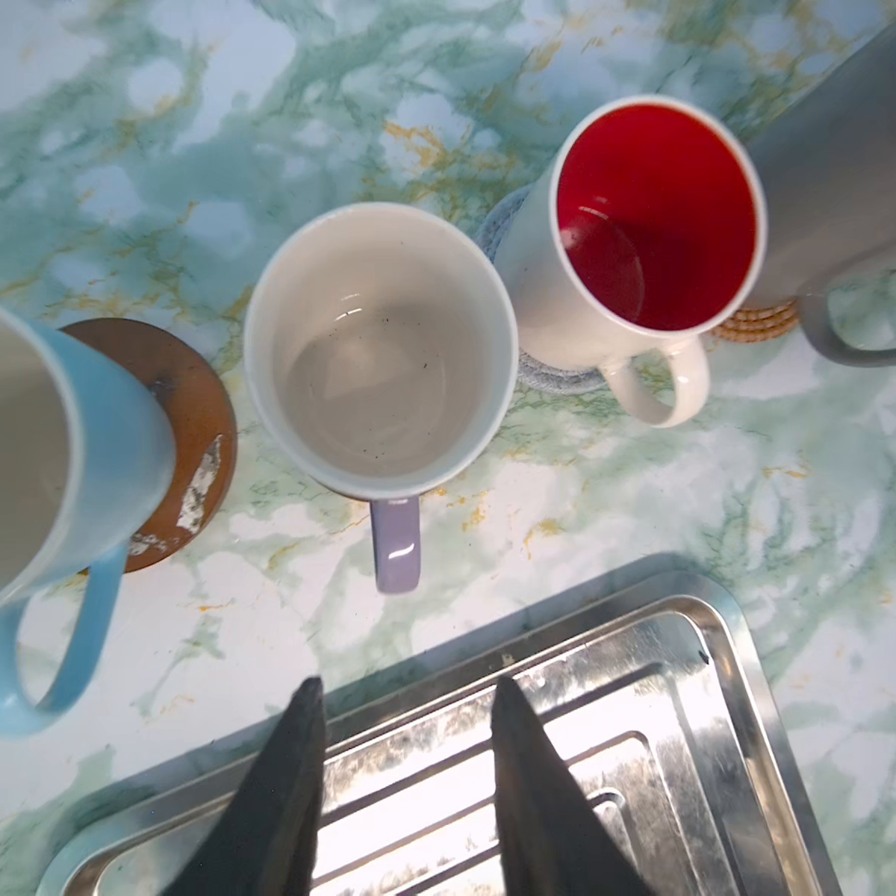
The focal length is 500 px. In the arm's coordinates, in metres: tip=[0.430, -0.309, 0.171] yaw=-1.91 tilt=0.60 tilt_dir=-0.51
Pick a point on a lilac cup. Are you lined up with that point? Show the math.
Lilac cup: pixel (376, 349)
Spot straight below the gripper: (365, 567)
Error right in the image ≈ 0.004 m
Error up in the image ≈ 0.099 m
Image right, in the arm's axes = (cos(yaw), sin(yaw)) = (cos(-1.91), sin(-1.91)) = (-0.333, -0.943)
Image up, in the arm's axes = (-sin(yaw), cos(yaw)) = (0.943, -0.333)
Move = error right × image right + error up × image up = 0.004 × (-0.333, -0.943) + 0.099 × (0.943, -0.333) = (0.092, -0.037) m
New position = tip + move = (0.430, -0.309) + (0.092, -0.037) = (0.522, -0.346) m
Distance to move = √(0.092² + (-0.037)²) = 0.099 m
Lined up (within 0.02 m)? 0.099 ≥ 0.02, so no
